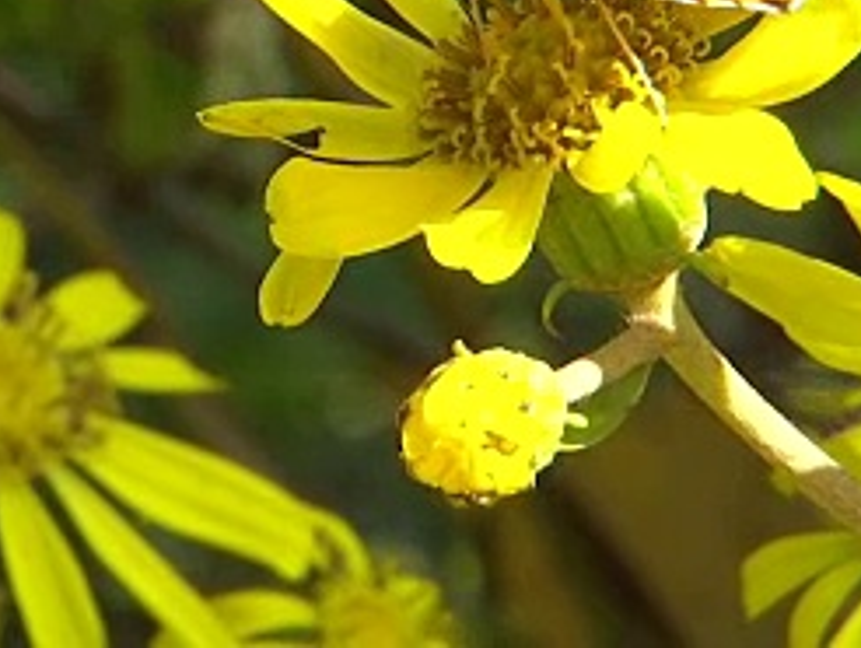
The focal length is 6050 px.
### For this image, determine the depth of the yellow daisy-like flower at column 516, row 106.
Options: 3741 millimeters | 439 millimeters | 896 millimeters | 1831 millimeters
439 millimeters

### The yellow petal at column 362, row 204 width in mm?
6 millimeters

